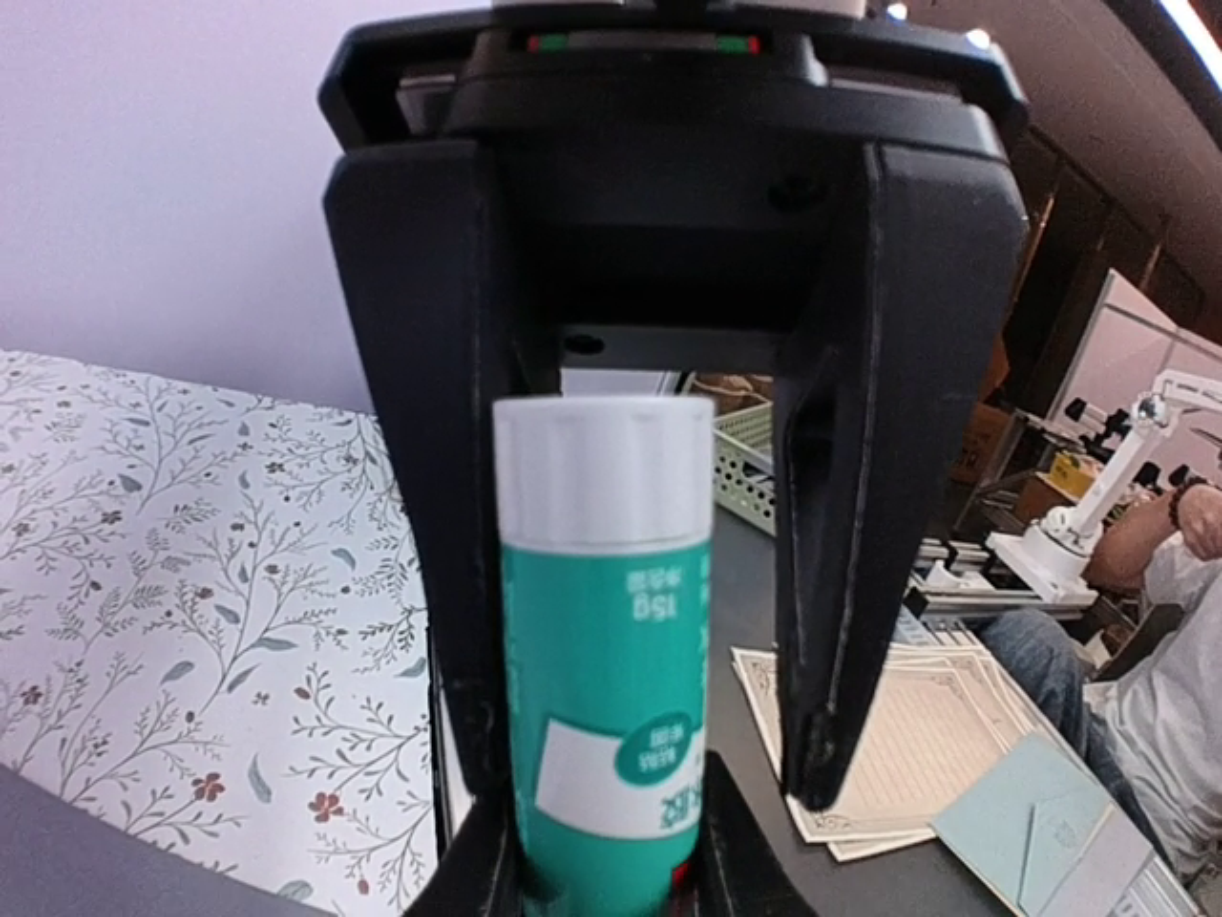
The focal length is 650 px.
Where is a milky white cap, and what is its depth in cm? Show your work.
Position in the image: (600, 476)
Edges: (497, 475), (711, 475)
Apparent size = 711 - 497 = 214 px
True size ~ 2.1 cm
Distance from the camera = focal length * true size / apparent size = 650 * 2.1 / 214 = 6.4 cm
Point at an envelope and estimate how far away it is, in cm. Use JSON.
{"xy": [1024, 830], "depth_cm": 36.6}
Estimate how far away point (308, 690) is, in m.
0.341
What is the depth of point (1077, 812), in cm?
38.9
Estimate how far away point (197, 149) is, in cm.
55.4
